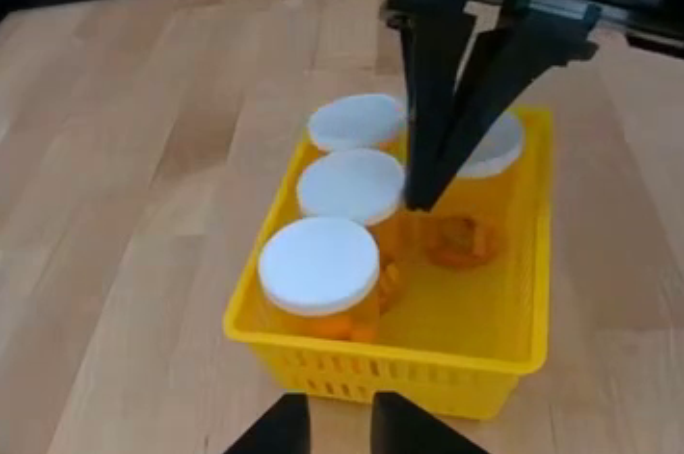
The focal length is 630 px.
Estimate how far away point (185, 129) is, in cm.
42.5
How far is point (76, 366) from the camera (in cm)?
30.3
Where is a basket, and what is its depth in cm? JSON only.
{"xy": [417, 360], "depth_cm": 21.0}
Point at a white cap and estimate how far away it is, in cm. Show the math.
Location: (318, 268)
Opposite edges: (259, 267), (378, 267)
Apparent size = 378 − 259 = 119 px
Real size ≈ 4.4 cm
Depth = focal length × real size ÷ apparent size = 630 × 4.4 ÷ 119 = 23.3 cm
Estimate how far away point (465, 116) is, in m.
0.227
